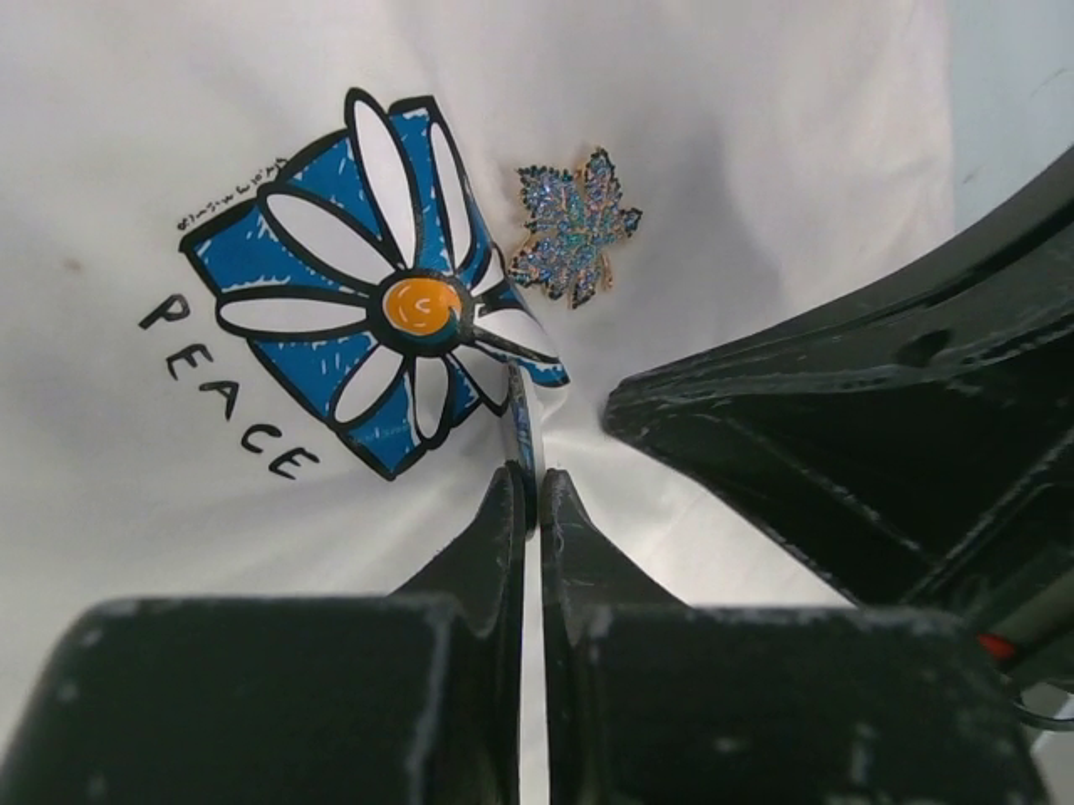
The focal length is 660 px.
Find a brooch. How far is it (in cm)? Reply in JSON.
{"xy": [574, 228], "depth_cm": 16.8}
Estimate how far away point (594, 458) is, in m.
0.180
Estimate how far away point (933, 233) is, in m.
0.224
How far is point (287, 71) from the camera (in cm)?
13.3
